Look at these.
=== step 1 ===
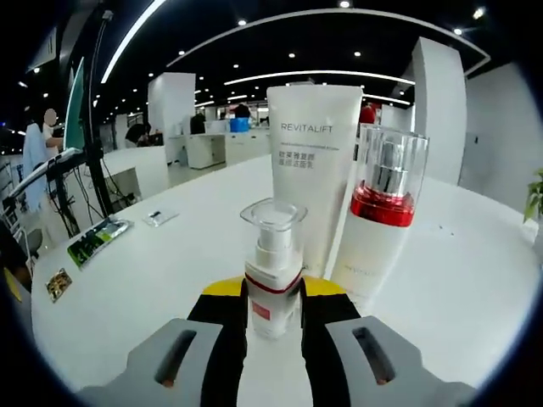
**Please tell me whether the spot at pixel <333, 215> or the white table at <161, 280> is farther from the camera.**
white table at <161, 280>

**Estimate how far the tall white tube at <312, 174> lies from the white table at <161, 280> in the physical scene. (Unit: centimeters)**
21

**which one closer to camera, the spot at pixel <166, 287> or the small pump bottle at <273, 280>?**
small pump bottle at <273, 280>

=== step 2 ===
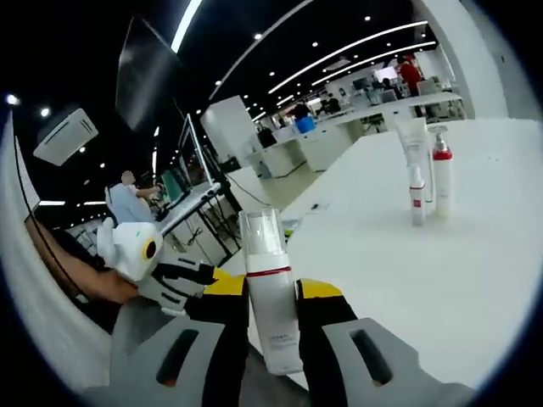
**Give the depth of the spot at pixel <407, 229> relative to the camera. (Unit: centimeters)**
26

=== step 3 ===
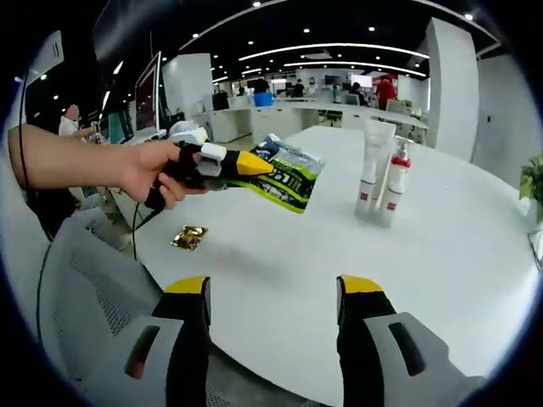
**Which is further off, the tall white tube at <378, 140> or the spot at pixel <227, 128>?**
spot at pixel <227, 128>

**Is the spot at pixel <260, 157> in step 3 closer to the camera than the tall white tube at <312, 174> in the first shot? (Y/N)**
N

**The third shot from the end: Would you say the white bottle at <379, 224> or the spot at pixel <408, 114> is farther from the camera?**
spot at pixel <408, 114>

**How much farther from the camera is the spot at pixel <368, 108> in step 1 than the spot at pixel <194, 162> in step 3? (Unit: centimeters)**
291

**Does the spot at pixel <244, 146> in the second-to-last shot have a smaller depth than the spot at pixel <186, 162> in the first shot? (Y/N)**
N

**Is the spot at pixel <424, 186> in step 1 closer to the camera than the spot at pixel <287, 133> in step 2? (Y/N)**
Y

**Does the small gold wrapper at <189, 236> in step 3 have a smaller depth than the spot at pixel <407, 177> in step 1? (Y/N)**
N

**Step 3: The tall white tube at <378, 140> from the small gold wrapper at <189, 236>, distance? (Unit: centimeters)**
40

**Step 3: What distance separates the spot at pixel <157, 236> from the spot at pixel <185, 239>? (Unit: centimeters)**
8

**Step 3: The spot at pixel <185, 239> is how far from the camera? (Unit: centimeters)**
32

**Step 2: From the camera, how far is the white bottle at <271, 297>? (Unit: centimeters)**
9

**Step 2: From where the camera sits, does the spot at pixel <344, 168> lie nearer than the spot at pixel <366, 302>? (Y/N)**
N

